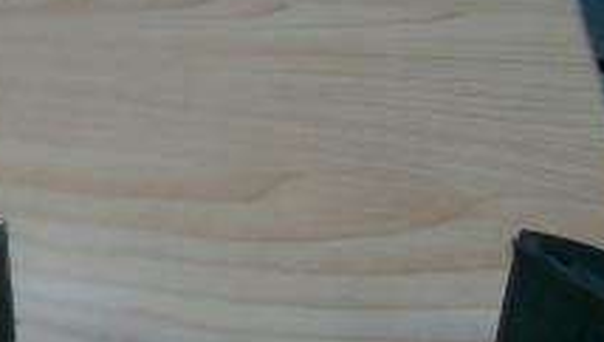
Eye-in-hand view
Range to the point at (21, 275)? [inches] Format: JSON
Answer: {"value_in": 6.1}
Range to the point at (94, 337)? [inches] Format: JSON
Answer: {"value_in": 5.6}
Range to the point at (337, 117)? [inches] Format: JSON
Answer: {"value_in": 8.2}
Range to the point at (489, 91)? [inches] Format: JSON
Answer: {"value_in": 8.7}
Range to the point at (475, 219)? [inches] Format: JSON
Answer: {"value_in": 7.0}
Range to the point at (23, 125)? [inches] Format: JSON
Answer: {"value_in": 7.8}
